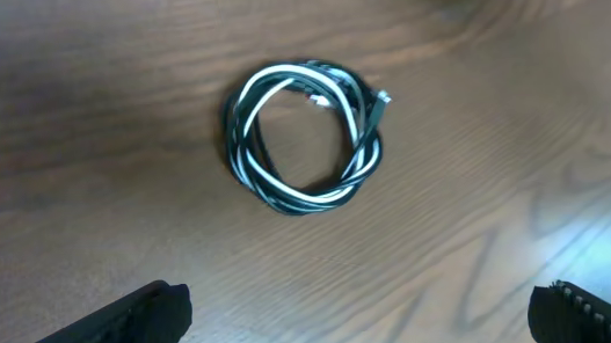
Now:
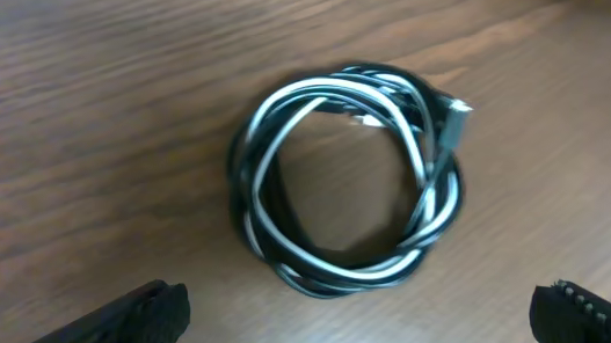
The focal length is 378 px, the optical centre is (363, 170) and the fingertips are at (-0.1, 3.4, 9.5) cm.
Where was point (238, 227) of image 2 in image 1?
[227, 163]
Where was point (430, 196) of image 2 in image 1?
[360, 154]
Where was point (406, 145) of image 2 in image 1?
[346, 119]
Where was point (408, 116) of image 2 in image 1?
[349, 100]
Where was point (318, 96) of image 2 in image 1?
[289, 78]
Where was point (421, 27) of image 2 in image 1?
[359, 40]
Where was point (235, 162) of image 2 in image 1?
[229, 117]
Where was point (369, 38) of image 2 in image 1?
[321, 44]
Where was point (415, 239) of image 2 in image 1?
[350, 179]
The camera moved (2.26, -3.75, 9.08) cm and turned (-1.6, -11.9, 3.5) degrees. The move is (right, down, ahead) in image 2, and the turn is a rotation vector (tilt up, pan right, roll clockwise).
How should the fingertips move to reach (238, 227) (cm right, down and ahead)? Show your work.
Match in image 1: (227, 163)
Lens distortion: small
Corrected for the turn = (227, 163) rotated by (1.6, 11.9, -3.5) degrees = (310, 159)
Disparity in x = 310 - 238 = 72 px
Pixels from centre = 310 - 363 = -53 px
Depth = (focal length * move right - pixels from centre * move ahead) / disparity = (378 * 2.26 - (-53) * 9.08) / 72 = (854.28 - (-481.24)) / 72 = 1335.52 / 72 = 18.5 cm
Right of the camera = (x - centre x) * depth / focal length = (238 - 363) * 18.5 / 378 = -6.1 cm
Down from the camera = (y - centre y) * depth / focal length = (227 - 170) * 18.5 / 378 = 2.8 cm
From the fingertips = (right, down, depth) - fingertips = (-6.1, 2.8, 18.5) - (-0.1, 3.4, 9.5) = (-6.0, -0.6, 9.0) cm
Is that point where the fingertips would close? no
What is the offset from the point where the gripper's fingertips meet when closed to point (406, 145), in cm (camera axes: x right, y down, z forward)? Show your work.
Match in image 1: (346, 119)
Lens distortion: small
Corrected for the turn = (346, 119) rotated by (1.6, 11.9, -3.5) degrees = (422, 106)
Disparity in y = 106 - 145 = -39 px
Pixels from centre = 106 - 170 = -64 px
Depth = (focal length * move down - pixels from centre * move ahead) / disparity = (378 * (-3.75) - (-64) * 9.08) / (-39) = (-1417.5 - (-581.12)) / (-39) = -836.38 / (-39) = 21.4 cm
Right of the camera = (x - centre x) * depth / focal length = (406 - 363) * 21.4 / 378 = 2.4 cm
Down from the camera = (y - centre y) * depth / focal length = (145 - 170) * 21.4 / 378 = -1.4 cm
From the fingertips = (right, down, depth) - fingertips = (2.4, -1.4, 21.4) - (-0.1, 3.4, 9.5) = (2.5, -4.8, 11.9) cm
Is that point where the fingertips would close? no
